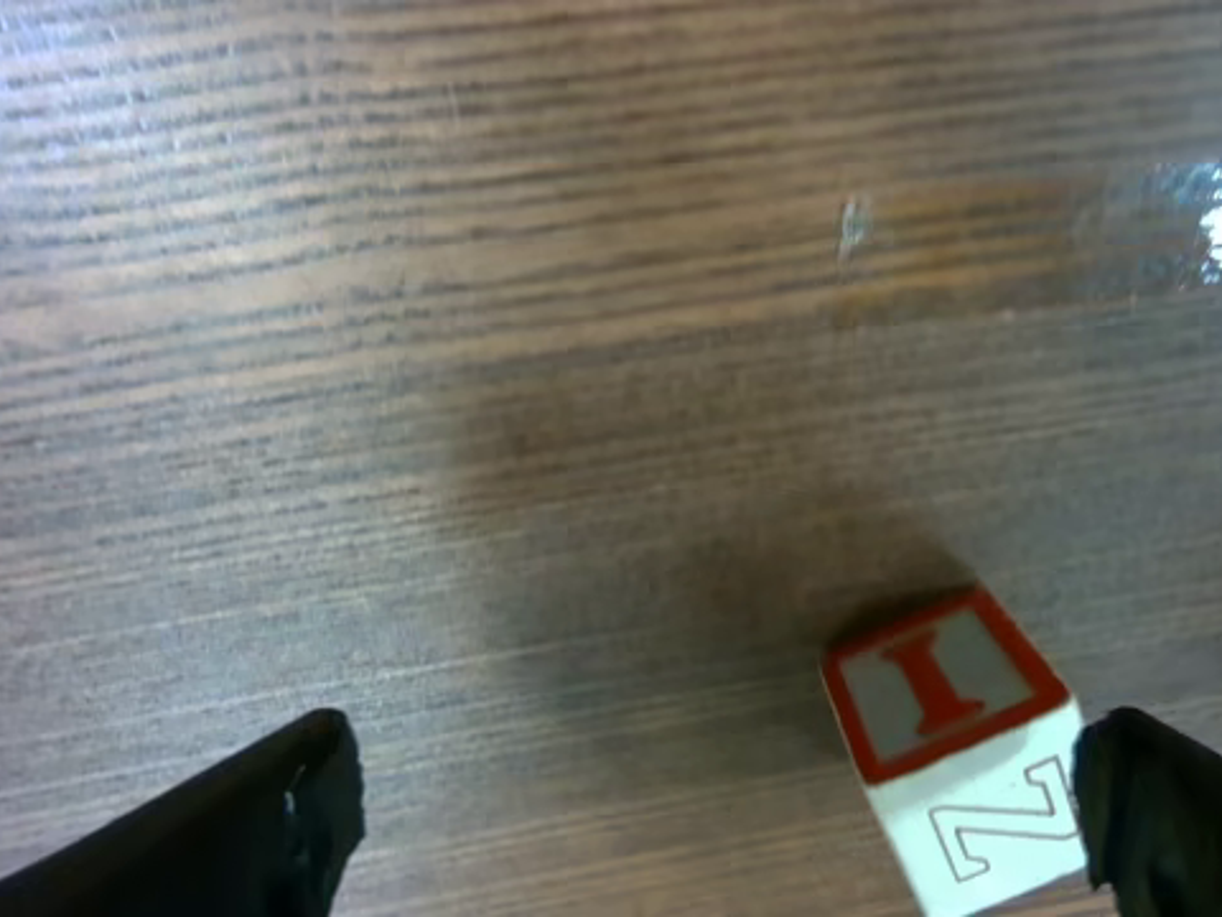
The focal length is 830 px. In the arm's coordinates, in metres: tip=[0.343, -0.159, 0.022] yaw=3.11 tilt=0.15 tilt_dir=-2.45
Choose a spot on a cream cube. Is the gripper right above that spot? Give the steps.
Cream cube: at (953, 704)
Spot straight below the gripper: (702, 603)
Offset right in the picture ≈ 0.033 m
Offset up in the picture ≈ -0.005 m
Picture right, in the arm's axes = (cos(yaw), sin(yaw)) = (cos(3.11), sin(3.11)) = (-1.000, 0.032)
Picture up, in the arm's axes = (-sin(yaw), cos(yaw)) = (-0.032, -1.000)
Move = offset right × picture right + offset up × picture up = 0.033 × (-1.000, 0.032) + (-0.005) × (-0.032, -1.000) = (-0.033, 0.006) m
Goal = tip + move = (0.343, -0.159) + (-0.033, 0.006) = (0.310, -0.153) m
Distance to move = √((-0.033)² + 0.006²) = 0.034 m
Lined up (within 0.02 m)? 0.034 ≥ 0.02, so no
